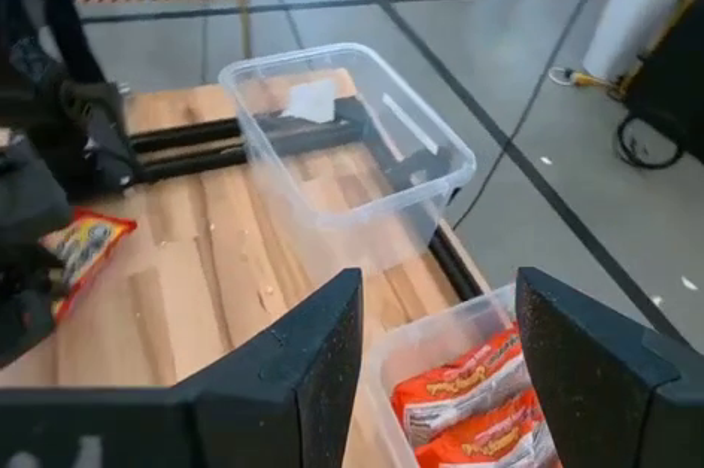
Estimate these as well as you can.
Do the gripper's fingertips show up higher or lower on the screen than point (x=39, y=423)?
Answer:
The gripper's fingertips are higher in the frame.
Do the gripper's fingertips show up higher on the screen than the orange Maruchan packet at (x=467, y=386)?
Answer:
Yes.
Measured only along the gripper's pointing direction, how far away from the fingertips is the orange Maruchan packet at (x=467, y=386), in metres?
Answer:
I'd say 0.202 metres.
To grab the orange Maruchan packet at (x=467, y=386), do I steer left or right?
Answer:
Hmm, right.
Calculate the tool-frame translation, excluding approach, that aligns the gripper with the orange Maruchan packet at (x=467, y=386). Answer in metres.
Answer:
Move 0.041 metres right and 0.208 metres down.
